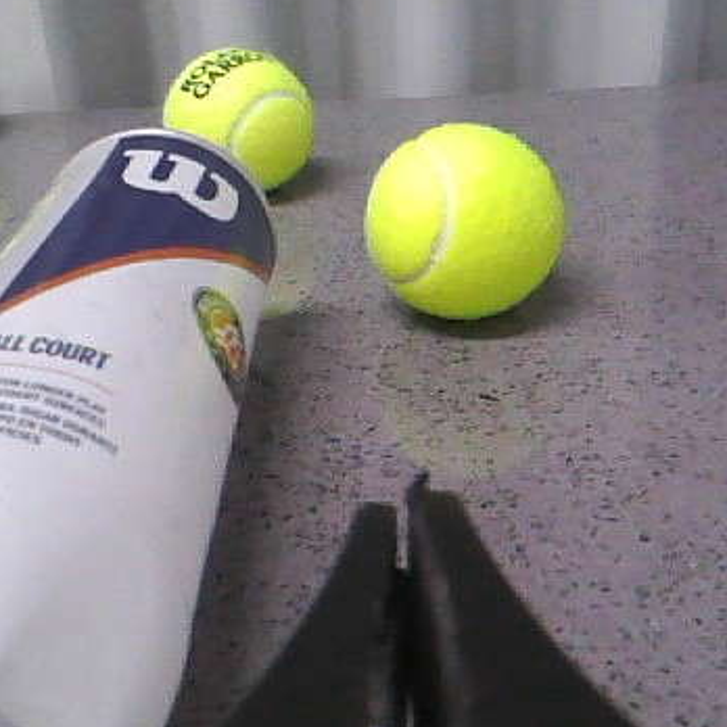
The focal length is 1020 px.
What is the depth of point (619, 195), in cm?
45.0
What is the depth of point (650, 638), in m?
0.207
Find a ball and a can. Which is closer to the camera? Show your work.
Ball: pixel (464, 224), depth ~ 31.4 cm
Can: pixel (44, 466), depth ~ 16.8 cm
Comparison: 16.8 < 31.4
Closer: can
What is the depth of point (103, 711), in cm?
15.1
